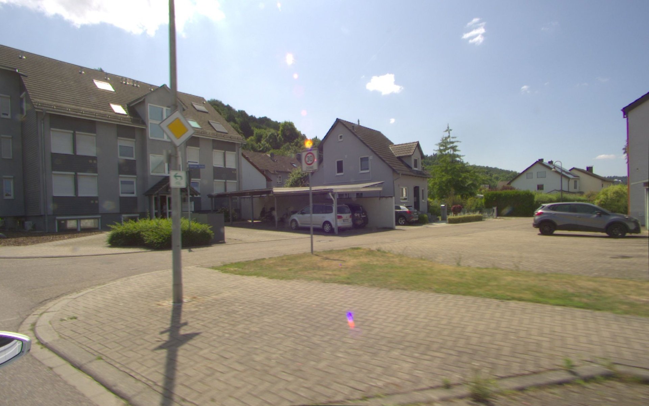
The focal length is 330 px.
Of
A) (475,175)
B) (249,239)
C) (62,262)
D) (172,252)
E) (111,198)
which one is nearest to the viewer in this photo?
(62,262)

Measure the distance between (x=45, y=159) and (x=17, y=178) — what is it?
14.9 feet

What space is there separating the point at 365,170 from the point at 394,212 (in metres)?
8.34

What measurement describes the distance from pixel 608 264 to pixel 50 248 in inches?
725

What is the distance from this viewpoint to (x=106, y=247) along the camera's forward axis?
12980 mm

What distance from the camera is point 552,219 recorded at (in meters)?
16.0

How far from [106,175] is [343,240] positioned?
1835 cm

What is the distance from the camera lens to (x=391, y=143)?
3478 centimetres

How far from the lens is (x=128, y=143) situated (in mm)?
24434

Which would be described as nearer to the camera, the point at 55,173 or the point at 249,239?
the point at 249,239

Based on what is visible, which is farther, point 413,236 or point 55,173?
point 55,173

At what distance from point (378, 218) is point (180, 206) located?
15.8m

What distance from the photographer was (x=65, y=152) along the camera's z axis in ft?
70.5

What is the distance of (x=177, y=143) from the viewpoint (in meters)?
5.08

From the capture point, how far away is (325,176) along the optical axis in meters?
32.2

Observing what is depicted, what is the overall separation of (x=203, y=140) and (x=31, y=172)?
38.8ft

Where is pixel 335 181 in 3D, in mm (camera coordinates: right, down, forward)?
(1001, -2542, 31419)

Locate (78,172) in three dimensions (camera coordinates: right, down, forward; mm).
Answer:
(-16275, -2317, 21934)

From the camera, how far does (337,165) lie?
3141cm

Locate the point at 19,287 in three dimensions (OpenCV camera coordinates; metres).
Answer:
(-6.11, 1.51, 6.64)

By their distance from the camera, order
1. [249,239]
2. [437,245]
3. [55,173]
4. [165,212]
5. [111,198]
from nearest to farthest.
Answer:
[437,245], [249,239], [55,173], [111,198], [165,212]

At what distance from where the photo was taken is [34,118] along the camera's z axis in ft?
69.6

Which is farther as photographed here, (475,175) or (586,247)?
(475,175)
